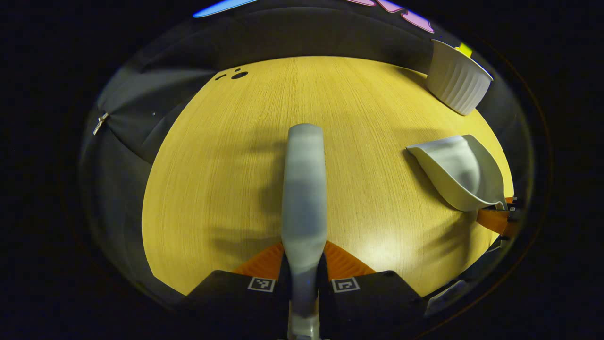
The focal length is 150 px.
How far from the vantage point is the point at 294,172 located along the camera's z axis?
0.412 feet

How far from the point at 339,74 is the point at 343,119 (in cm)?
19.0

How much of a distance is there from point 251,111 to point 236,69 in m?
0.33

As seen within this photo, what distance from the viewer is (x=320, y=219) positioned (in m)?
0.11

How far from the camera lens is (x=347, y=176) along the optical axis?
174mm

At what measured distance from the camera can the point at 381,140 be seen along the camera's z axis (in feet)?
0.64

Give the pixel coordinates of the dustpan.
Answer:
(459, 177)

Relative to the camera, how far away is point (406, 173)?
0.17m

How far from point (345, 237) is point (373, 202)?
0.06m

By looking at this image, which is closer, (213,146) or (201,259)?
(201,259)

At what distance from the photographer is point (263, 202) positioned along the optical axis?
167 mm

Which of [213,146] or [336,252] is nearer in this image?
[336,252]

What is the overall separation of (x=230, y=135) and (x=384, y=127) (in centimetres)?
24.6

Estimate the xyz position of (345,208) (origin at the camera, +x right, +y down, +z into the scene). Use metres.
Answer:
(0.046, 0.043, 0.158)

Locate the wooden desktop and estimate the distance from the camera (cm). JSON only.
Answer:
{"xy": [368, 103], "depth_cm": 23.2}

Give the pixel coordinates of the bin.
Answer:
(457, 83)

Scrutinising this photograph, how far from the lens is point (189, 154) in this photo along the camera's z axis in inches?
8.15

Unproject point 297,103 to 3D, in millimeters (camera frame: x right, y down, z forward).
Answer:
(-9, -141, 239)

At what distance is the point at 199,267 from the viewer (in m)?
0.13

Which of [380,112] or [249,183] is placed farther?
[380,112]
